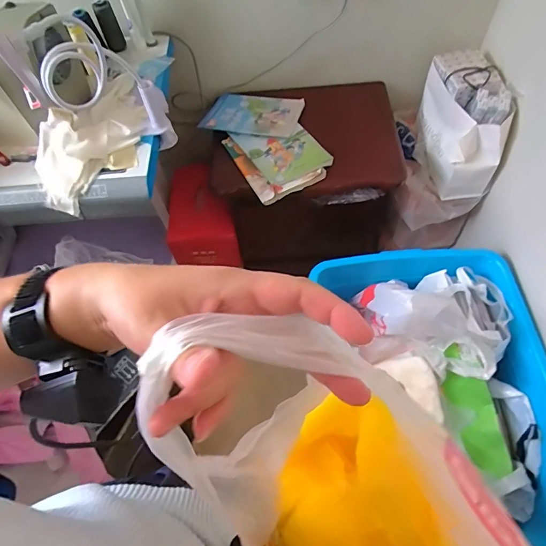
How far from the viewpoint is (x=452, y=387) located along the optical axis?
3.233 ft

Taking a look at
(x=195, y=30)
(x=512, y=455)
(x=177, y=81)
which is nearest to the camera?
(x=512, y=455)

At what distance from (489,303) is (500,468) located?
38.3 centimetres

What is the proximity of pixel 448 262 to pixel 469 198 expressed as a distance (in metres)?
0.212

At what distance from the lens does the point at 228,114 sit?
3.676 ft

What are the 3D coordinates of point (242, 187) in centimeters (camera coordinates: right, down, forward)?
(-7.9, -22.4, 102.6)

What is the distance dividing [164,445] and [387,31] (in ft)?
3.973

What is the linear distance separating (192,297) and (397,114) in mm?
1271

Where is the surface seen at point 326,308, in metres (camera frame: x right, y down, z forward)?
(0.026, 0.018, 0.193)

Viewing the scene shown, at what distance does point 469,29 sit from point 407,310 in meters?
0.845

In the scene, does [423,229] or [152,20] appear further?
[423,229]

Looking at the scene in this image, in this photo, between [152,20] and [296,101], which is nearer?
[152,20]

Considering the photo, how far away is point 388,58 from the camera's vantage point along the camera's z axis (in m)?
1.137

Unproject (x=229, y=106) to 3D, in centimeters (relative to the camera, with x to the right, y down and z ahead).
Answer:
(-12.8, -48.6, 114.4)

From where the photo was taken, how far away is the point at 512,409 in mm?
934

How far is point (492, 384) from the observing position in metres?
0.968

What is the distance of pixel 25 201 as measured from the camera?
805mm

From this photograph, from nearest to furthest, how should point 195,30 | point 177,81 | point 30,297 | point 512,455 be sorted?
point 30,297 → point 512,455 → point 195,30 → point 177,81

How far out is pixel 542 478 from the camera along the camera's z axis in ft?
2.838

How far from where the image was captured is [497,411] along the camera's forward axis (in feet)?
3.131

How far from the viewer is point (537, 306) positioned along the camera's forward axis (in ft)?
3.667

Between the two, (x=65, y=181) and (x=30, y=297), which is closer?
(x=30, y=297)

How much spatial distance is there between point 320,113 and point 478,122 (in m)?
0.403
